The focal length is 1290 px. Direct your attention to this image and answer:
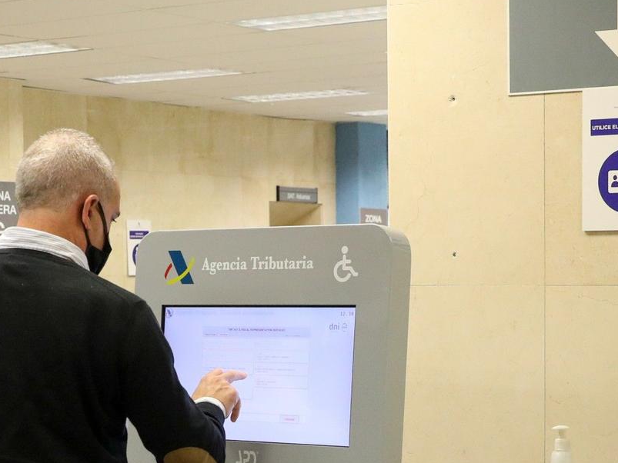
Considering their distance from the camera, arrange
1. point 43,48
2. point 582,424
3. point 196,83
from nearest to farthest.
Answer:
1. point 582,424
2. point 43,48
3. point 196,83

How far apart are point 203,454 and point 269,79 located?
10.5 m

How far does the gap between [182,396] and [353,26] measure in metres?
7.25

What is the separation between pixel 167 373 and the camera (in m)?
2.59

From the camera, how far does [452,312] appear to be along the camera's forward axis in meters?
3.60

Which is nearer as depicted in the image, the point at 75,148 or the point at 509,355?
the point at 75,148

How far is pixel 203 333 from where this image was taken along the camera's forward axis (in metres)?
3.05

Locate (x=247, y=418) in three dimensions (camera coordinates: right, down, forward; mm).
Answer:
(-140, 428, 2942)

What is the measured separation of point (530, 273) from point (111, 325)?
53.3 inches

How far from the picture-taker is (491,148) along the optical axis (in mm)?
3548

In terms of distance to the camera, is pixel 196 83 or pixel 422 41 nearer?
pixel 422 41

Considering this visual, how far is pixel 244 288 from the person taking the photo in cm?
300

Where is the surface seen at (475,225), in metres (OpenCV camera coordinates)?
(0.46, -0.02, 3.57)

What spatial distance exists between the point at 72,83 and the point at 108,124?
150 cm

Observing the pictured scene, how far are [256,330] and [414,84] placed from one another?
104 cm

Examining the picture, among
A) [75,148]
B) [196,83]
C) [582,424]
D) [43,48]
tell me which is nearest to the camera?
[75,148]

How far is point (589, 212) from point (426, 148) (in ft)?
1.71

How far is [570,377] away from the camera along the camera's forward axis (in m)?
3.42

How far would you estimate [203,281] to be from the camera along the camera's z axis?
120 inches

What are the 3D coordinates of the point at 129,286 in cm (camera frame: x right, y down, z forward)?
(-210, 65, 1523)

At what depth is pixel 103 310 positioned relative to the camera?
2.58m

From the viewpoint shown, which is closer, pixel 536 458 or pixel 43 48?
pixel 536 458

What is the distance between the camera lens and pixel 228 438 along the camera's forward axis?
9.76 ft
